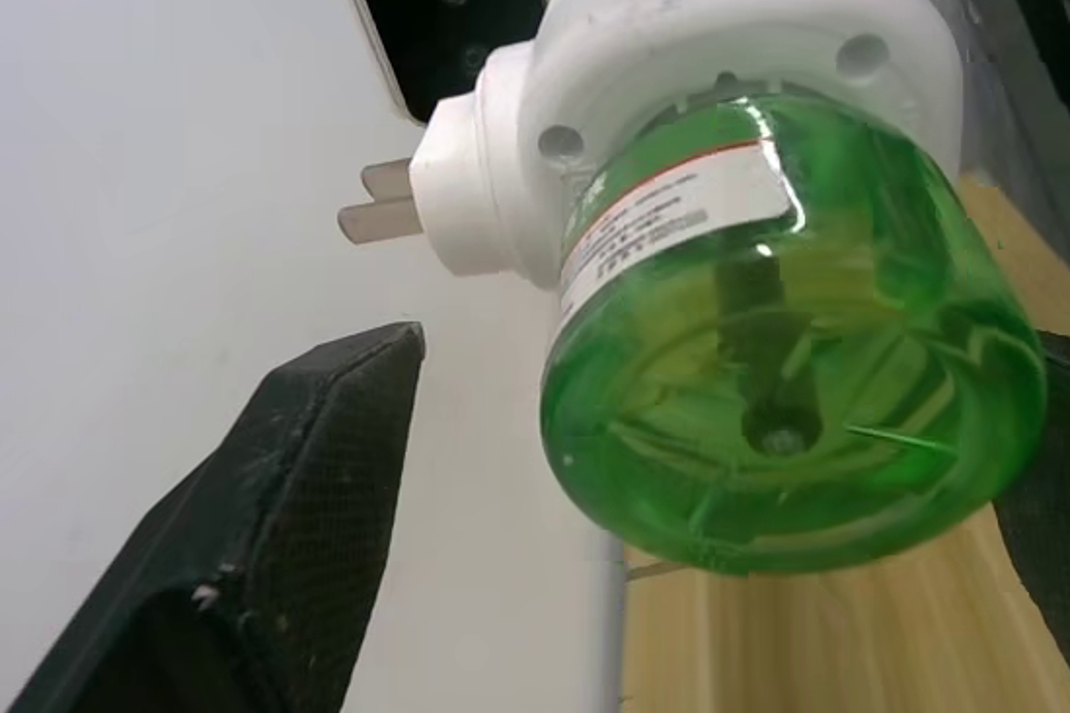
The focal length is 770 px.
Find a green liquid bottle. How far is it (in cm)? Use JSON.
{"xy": [722, 408], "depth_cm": 7.3}
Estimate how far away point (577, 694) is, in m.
0.375
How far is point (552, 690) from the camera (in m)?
0.364
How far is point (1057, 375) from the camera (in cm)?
7.7
